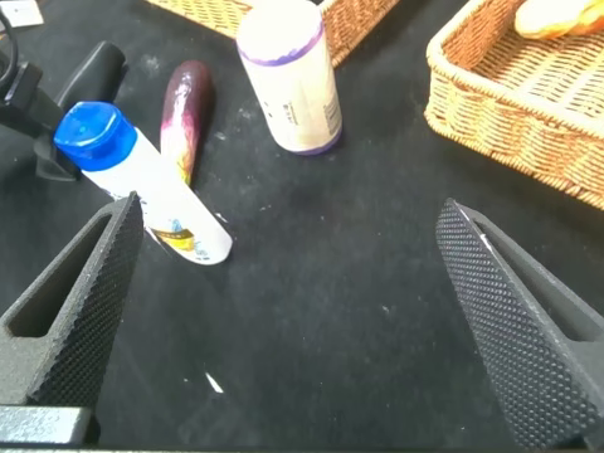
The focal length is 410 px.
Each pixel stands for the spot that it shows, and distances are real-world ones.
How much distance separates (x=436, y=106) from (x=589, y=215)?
0.434ft

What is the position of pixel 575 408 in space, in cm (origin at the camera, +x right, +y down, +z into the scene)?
(4.4, 3.0, 7.1)

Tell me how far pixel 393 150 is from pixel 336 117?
5.5cm

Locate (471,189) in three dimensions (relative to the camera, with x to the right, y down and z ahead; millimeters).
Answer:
(126, -28, 322)

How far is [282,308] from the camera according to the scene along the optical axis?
0.312 m

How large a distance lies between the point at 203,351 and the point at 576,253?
26.8cm

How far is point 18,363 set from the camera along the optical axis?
0.068 m

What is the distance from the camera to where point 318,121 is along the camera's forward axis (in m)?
0.339

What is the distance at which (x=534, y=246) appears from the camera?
0.292 metres

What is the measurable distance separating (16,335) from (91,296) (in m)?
0.016

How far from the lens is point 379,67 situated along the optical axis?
40.2 centimetres

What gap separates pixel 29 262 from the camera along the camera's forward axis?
393 mm

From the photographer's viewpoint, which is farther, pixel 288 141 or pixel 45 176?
pixel 45 176

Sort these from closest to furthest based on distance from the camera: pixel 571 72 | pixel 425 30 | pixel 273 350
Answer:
1. pixel 273 350
2. pixel 571 72
3. pixel 425 30

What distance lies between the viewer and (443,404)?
0.260m

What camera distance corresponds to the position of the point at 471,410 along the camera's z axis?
0.256m

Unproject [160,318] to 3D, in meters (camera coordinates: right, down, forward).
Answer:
(-0.119, 0.078, 0.331)

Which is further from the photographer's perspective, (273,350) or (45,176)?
(45,176)

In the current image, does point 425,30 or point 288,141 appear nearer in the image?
point 288,141

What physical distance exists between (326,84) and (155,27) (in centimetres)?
34.4

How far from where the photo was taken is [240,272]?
0.335m

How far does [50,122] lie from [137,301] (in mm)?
227

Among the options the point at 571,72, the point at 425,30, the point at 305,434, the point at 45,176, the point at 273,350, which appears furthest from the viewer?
the point at 45,176
